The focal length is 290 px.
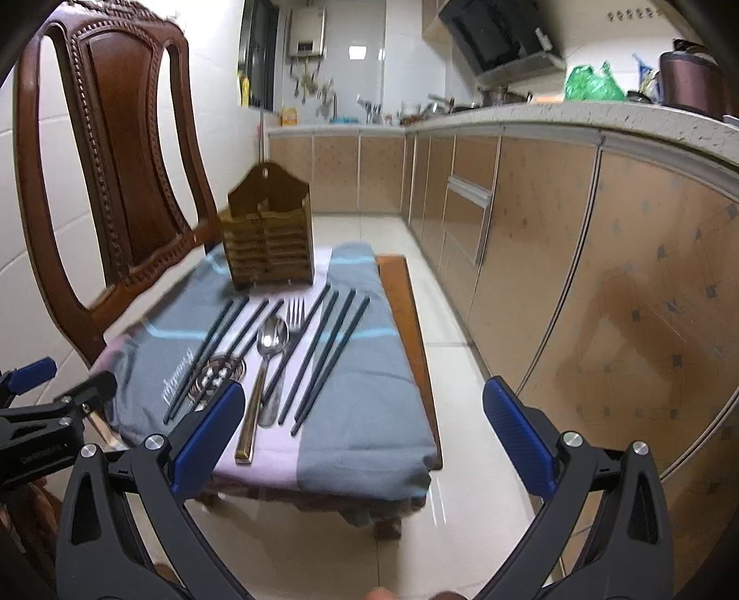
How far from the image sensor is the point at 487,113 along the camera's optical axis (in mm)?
680

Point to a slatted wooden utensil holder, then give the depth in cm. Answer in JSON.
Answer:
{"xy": [267, 240], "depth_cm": 41.6}

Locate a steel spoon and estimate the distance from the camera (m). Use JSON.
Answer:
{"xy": [272, 337], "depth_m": 0.330}

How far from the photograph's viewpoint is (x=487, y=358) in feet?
2.731

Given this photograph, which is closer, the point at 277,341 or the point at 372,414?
the point at 372,414

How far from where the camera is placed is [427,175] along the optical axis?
1489 mm

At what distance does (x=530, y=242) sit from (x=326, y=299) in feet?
1.662

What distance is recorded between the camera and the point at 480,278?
899 mm

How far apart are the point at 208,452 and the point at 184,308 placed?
0.425 m

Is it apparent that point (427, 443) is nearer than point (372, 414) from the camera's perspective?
Yes

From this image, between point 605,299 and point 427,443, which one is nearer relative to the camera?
point 427,443

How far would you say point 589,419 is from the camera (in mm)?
362

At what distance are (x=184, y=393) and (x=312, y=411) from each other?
0.504 ft

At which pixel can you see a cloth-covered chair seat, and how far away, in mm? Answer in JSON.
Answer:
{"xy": [369, 368], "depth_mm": 291}

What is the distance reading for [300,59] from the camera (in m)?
1.985

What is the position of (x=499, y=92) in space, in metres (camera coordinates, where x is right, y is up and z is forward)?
(0.663, 1.028, 1.014)

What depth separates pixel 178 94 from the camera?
36.3 centimetres

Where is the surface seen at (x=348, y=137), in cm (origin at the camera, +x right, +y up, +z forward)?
(-14.5, 132.5, 205.0)

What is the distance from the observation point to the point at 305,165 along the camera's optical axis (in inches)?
85.34

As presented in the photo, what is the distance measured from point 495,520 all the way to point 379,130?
8.068 ft

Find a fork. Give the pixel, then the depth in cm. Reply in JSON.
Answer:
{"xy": [295, 309], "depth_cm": 40.5}
